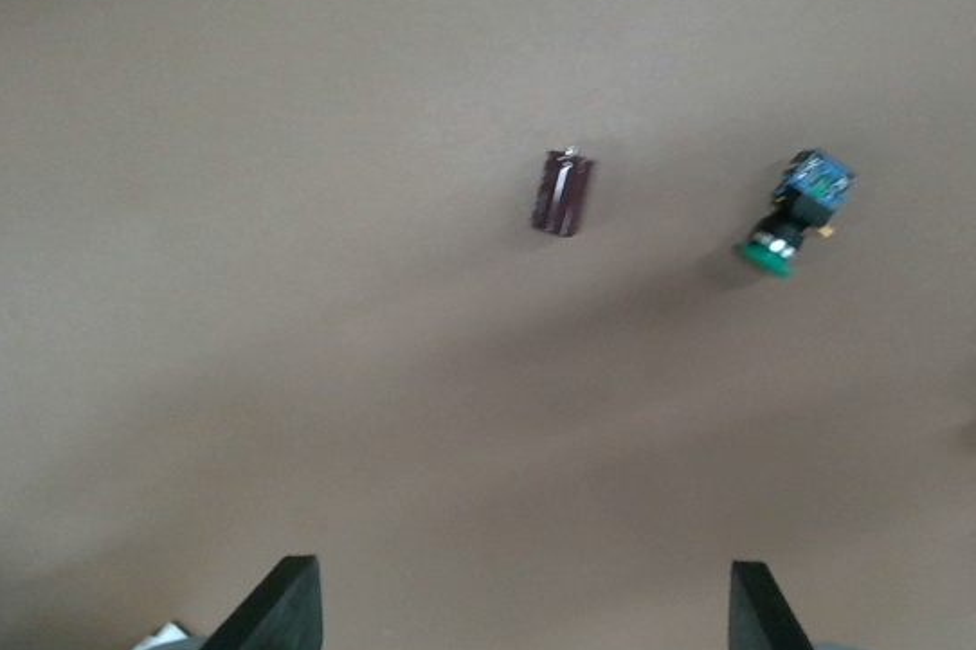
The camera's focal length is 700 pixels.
What lateral and vertical jog brings the TCP onto the line toward the dark purple block? 0.4 cm to the right, 10.9 cm up
What's the depth of the dark purple block in this frame? 44.3 cm
